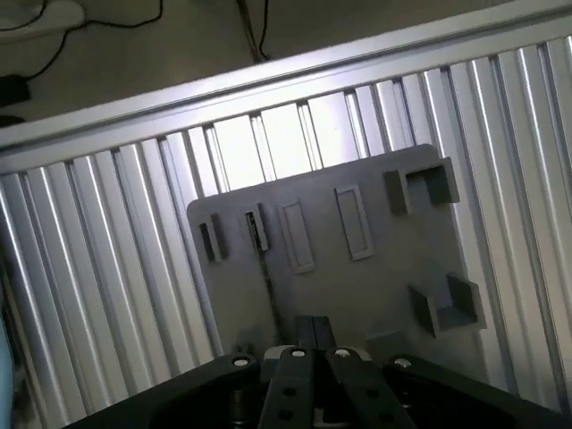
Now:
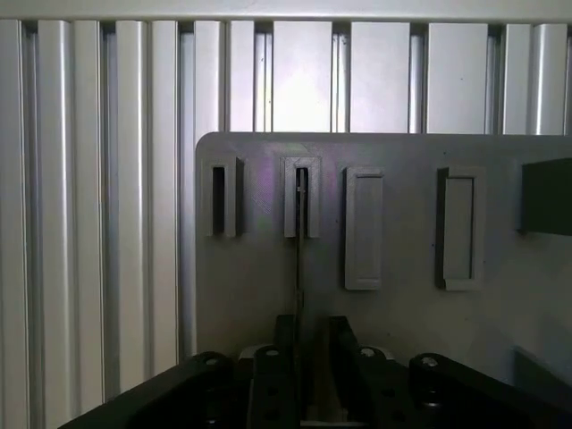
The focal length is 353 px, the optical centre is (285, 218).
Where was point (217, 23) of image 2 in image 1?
[180, 133]
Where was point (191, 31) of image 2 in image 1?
[165, 140]
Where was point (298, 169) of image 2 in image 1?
[246, 214]
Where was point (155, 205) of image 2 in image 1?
[171, 251]
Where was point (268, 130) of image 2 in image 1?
[227, 190]
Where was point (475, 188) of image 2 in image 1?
[355, 195]
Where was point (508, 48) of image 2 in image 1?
[360, 103]
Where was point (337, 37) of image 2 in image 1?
[255, 118]
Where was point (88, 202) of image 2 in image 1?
[130, 259]
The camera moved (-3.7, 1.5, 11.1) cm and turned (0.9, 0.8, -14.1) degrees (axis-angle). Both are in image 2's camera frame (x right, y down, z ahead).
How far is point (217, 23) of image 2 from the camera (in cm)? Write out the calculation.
In image 1: (180, 133)
Lens distortion: small
Corrected for the turn = (180, 133) rotated by (-0.9, -0.8, 14.1) degrees = (198, 115)
Shift in y = 115 - 23 = 92 px
Pixels from centre = 115 - 218 = -103 px
Depth = (focal length × move down - pixels from centre × move ahead) / shift = (353 × 1.5 - (-103) × 11.1) / 92 = (529.5 - (-1143.3)) / 92 = 1672.8 / 92 = 18.2 cm
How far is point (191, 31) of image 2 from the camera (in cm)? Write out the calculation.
In image 1: (165, 140)
Lens distortion: small
Corrected for the turn = (165, 140) rotated by (-0.9, -0.8, 14.1) degrees = (182, 118)
Shift in y = 118 - 31 = 87 px
Pixels from centre = 118 - 218 = -100 px
Depth = (focal length × move down - pixels from centre × move ahead) / shift = (353 × 1.5 - (-100) × 11.1) / 87 = (529.5 - (-1110)) / 87 = 1639.5 / 87 = 18.8 cm
